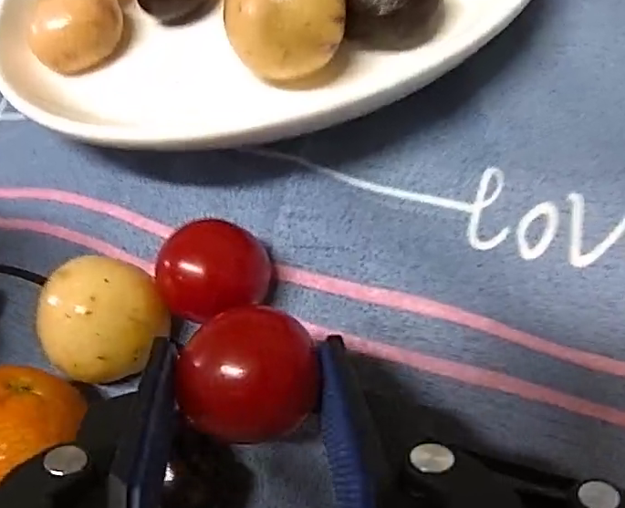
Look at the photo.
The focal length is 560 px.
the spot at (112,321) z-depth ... 139 mm.
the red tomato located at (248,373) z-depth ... 109 mm.
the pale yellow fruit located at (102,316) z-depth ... 138 mm.
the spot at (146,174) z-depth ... 192 mm.
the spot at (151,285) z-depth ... 151 mm.
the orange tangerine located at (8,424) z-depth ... 119 mm.
